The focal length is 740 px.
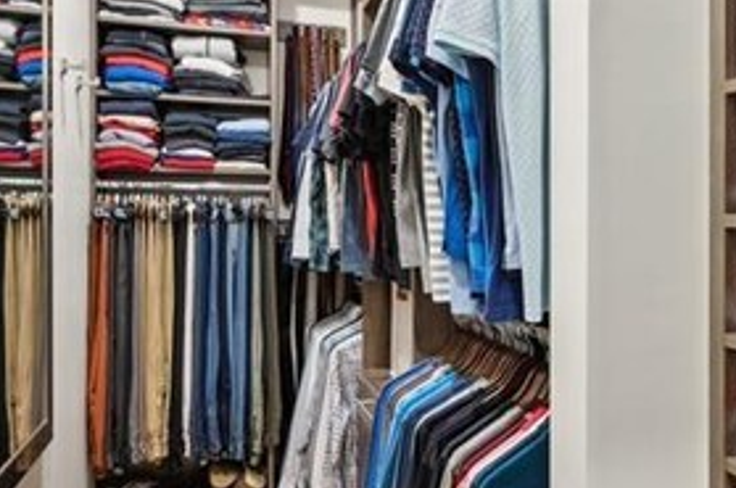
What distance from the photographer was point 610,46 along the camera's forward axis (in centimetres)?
96

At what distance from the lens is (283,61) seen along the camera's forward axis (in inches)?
134

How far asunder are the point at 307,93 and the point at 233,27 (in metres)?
0.40

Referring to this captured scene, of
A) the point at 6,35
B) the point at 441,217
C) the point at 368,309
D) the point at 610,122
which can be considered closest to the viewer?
the point at 610,122

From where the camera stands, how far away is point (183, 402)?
3206mm

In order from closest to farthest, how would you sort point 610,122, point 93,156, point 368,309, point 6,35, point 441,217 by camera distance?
point 610,122
point 441,217
point 6,35
point 368,309
point 93,156

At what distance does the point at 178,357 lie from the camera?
325 centimetres

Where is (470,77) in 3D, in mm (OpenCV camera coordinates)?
(171, -270, 1182)

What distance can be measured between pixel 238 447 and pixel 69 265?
3.44 ft

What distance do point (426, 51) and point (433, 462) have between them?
28.8 inches

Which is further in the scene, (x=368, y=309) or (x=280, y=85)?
(x=280, y=85)

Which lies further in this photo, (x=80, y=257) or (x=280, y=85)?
(x=280, y=85)

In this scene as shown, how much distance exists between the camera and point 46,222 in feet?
7.05

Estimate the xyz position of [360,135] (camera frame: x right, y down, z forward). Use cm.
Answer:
(-1, -27, 190)

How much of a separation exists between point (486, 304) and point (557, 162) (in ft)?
0.97

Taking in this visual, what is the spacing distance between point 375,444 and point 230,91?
196 cm

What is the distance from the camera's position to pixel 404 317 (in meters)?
2.25

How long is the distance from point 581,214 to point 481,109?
1.01 feet

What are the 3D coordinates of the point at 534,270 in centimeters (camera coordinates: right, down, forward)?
(25, 4, 109)

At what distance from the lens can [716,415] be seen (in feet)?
3.36

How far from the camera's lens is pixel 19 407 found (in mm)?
1932

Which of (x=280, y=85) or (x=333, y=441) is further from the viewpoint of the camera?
(x=280, y=85)

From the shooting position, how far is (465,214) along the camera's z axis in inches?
50.4
